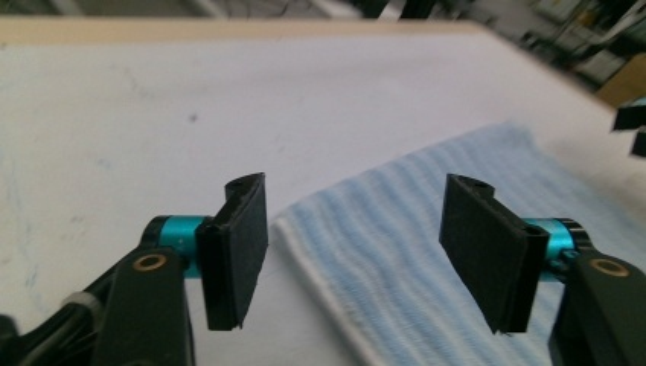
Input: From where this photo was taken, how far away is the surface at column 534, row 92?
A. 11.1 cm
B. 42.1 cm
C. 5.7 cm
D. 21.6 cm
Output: B
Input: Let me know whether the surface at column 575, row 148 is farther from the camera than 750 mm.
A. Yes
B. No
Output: B
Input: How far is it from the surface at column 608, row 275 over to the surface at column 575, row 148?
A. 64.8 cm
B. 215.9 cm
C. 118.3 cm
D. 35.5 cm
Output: D
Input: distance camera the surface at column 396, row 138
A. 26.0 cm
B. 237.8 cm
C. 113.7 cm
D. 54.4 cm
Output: A
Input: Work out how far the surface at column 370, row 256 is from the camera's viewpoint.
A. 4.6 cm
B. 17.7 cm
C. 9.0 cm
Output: B
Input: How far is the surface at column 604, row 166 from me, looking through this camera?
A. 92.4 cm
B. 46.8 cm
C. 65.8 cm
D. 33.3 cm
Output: D
